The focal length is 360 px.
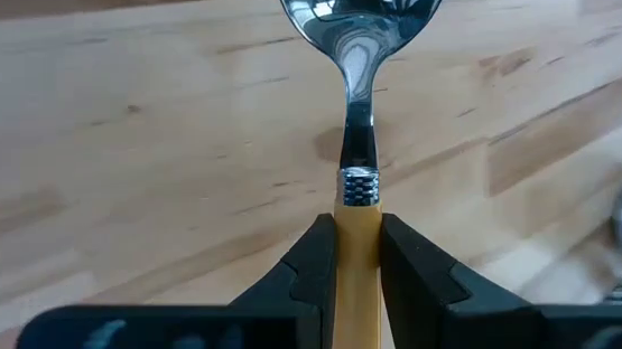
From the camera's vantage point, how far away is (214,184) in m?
0.142

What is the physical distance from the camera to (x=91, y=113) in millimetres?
118

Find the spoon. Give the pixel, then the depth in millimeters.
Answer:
[356, 98], 95 millimeters

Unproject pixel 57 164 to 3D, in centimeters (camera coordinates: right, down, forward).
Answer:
(-8.0, -0.3, 11.7)

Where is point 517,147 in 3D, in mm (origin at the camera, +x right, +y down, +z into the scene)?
(138, -18, 235)

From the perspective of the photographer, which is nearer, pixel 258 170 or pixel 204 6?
pixel 204 6

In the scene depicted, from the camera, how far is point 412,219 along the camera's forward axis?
201 mm

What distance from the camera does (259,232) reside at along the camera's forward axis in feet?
0.512

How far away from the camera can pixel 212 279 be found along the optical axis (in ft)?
0.494

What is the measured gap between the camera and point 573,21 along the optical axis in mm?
236

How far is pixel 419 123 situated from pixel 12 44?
0.538 feet

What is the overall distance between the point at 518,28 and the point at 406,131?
4.08 inches

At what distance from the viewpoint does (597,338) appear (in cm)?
3.5

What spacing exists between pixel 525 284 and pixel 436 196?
14.3 cm

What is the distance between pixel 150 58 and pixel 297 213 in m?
0.084

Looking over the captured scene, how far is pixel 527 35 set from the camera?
0.216 meters

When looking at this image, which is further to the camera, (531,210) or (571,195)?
(571,195)

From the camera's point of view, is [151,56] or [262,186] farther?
[262,186]
